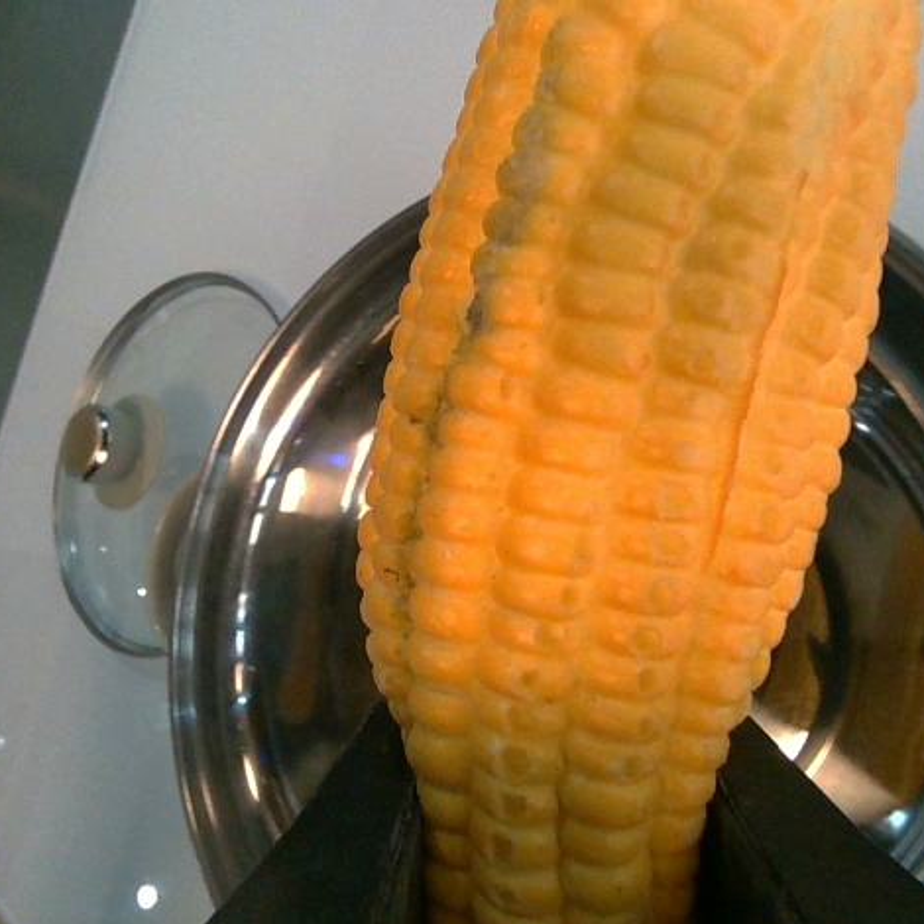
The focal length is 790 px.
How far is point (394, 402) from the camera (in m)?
0.078
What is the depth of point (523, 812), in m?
0.069
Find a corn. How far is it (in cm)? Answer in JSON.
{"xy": [637, 453], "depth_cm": 6.7}
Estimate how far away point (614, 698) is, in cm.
6.8
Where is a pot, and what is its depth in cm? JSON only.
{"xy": [244, 588], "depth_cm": 26.5}
